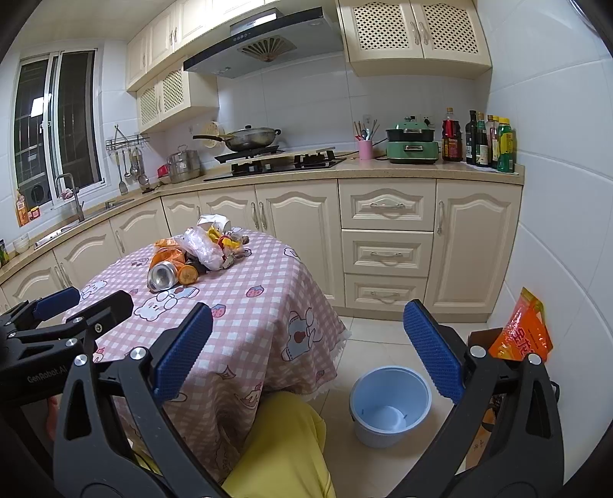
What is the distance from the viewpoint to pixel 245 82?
143.8 cm

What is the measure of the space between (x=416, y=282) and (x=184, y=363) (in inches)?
43.23

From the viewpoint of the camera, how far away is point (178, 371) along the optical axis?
0.07 metres

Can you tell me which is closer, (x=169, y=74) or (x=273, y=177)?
(x=273, y=177)

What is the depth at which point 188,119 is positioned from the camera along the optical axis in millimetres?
1697

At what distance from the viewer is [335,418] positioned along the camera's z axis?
2.321 ft

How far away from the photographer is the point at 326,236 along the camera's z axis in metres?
1.08

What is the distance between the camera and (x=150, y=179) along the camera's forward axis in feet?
5.90

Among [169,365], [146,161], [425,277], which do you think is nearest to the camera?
[169,365]

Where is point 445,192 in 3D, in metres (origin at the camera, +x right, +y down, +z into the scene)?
(0.542, -0.170, 0.812)

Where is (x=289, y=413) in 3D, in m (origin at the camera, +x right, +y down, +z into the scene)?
(-0.033, 0.314, 0.330)

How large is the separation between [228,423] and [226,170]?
1683 mm

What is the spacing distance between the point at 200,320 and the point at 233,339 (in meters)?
0.19

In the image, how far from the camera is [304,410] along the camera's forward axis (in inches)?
14.01

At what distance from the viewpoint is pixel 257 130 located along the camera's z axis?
1254 mm

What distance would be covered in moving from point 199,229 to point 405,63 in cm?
121.8

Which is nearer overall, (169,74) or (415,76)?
(415,76)

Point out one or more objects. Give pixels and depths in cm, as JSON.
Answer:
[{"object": "light-blue plastic bin", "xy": [389, 402], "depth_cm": 68.3}, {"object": "round pink-checked table", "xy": [245, 306], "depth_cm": 32.2}]
